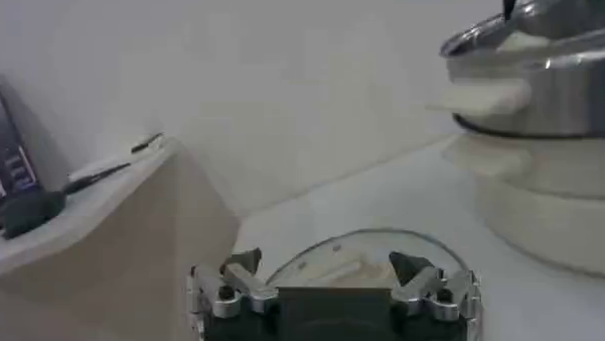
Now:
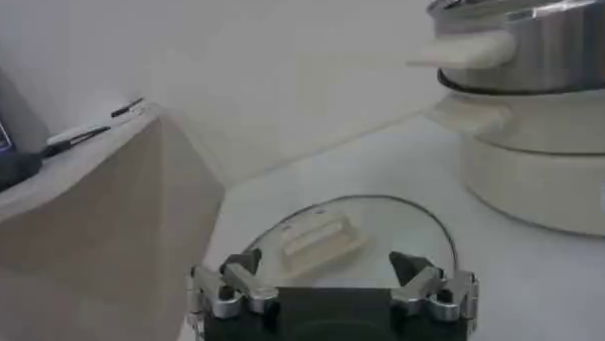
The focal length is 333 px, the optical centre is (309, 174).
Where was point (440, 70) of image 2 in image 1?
[456, 113]
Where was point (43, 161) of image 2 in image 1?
[67, 197]
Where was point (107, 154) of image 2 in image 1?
[128, 192]
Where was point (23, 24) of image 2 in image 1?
[53, 67]
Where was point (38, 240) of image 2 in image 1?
[55, 272]
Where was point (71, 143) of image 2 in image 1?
[94, 179]
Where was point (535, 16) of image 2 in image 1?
[549, 66]
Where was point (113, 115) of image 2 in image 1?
[133, 151]
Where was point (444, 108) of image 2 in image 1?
[462, 149]
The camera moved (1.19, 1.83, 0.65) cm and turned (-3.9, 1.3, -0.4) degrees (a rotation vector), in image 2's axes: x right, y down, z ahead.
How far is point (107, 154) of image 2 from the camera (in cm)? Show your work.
In image 1: (128, 192)
Lens distortion: small
With the camera's turn undone = (128, 192) rotated by (3.9, -1.3, 0.4) degrees = (118, 168)
Shift in y = 168 - 154 = 14 px
Pixels from centre = 168 - 174 = -6 px
Depth = (focal length * move down - pixels from centre * move ahead) / shift = (333 * 1.83 - (-6) * 0.65) / 14 = (609.39 - (-3.9)) / 14 = 613.29 / 14 = 43.8 cm
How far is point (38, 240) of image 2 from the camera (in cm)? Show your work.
In image 1: (55, 272)
Lens distortion: small
With the camera's turn undone = (55, 272) rotated by (3.9, -1.3, 0.4) degrees = (47, 248)
Shift in x = 47 - 38 = 9 px, too small to triangulate
Depth: about 70.5 cm
